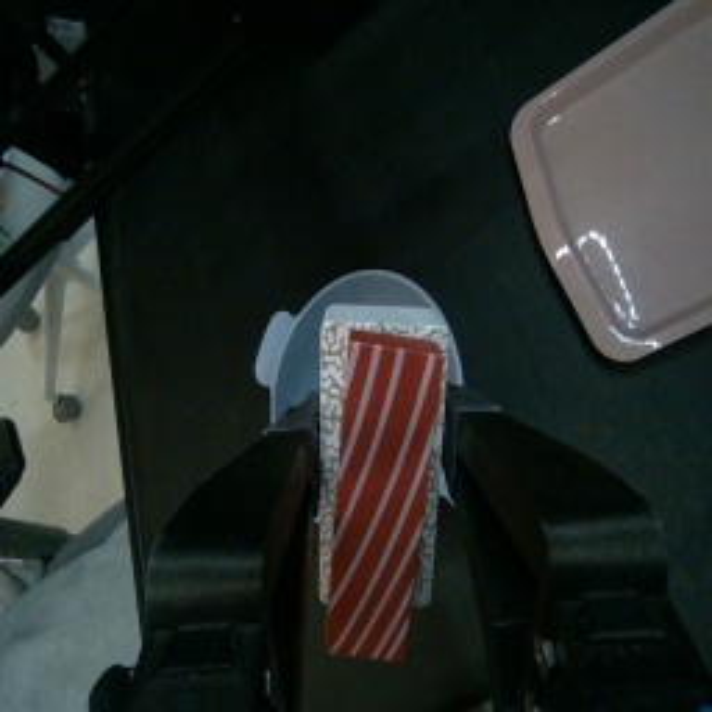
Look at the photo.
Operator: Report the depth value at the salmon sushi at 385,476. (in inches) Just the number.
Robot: 4.6
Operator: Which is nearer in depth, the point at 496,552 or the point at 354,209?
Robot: point at 496,552
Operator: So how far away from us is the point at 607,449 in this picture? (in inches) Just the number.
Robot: 10.4
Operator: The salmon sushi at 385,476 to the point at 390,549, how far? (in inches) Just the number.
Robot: 0.6
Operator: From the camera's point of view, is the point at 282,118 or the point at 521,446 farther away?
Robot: point at 282,118
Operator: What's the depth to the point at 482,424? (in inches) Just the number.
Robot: 4.3
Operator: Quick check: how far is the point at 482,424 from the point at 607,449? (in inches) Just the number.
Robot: 7.9
